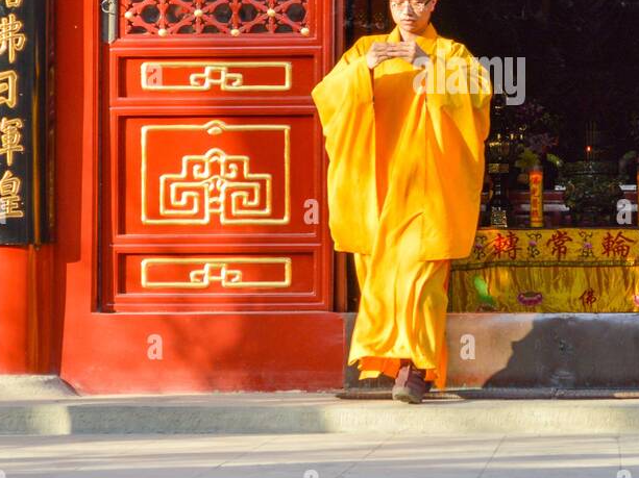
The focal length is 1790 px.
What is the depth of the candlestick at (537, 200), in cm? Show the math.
Edges: (536, 165), (536, 228)
Real size ≈ 34.8 cm
Apparent size = 228 - 165 = 63 px
Depth = focal length * real size / apparent size = 1790 * 34.8 / 63 = 988.8 cm
